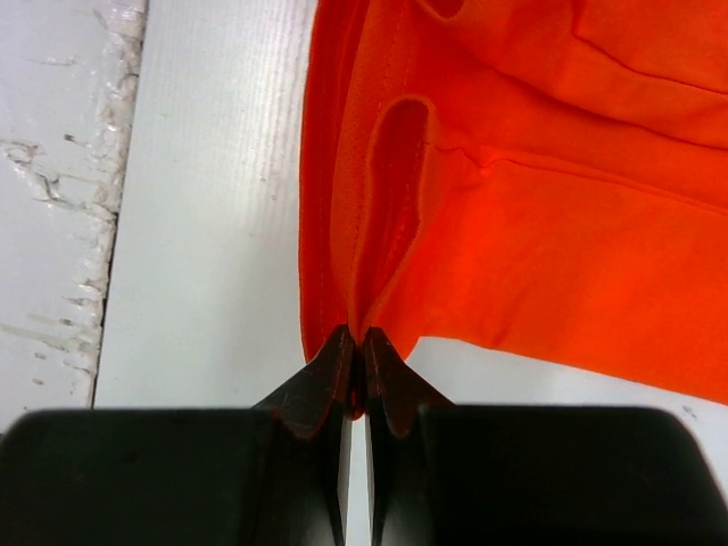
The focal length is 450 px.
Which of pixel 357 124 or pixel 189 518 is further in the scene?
pixel 357 124

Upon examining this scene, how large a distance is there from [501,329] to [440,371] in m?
0.044

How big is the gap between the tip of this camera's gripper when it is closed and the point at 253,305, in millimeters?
134

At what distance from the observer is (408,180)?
183 millimetres

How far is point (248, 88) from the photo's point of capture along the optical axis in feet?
0.800

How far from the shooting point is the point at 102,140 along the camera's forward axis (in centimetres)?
25.3

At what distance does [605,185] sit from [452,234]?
8.5cm

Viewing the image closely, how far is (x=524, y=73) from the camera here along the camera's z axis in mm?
220

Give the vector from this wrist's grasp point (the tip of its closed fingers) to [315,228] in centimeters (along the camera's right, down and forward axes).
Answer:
(-1.7, -3.8, 2.7)

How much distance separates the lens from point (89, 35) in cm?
24.2

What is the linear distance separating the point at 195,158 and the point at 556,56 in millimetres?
197

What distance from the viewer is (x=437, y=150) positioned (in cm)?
21.6

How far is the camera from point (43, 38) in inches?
9.58

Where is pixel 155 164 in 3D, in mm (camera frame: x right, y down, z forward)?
(-117, -61, 254)

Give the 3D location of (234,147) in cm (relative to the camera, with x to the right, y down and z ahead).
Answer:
(-7.0, -6.9, 25.0)

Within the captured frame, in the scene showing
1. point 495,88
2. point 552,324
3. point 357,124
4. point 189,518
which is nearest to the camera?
point 189,518

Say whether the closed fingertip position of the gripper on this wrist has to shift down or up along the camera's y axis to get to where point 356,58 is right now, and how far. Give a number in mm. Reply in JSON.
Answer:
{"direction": "up", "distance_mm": 105}

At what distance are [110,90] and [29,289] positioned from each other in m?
0.131

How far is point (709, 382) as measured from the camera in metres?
0.257

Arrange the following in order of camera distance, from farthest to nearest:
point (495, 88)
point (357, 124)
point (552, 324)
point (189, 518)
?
point (552, 324)
point (495, 88)
point (357, 124)
point (189, 518)

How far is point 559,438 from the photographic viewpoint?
3.1 centimetres

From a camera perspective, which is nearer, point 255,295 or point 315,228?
point 315,228

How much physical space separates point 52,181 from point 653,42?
33.1 centimetres

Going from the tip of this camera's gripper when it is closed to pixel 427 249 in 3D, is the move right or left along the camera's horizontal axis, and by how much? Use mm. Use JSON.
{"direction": "right", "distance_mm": 35}

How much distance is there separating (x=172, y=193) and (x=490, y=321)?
0.643ft

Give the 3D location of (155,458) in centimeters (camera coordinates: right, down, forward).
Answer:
(-1.4, 1.3, 3.1)

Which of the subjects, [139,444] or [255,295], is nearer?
[139,444]
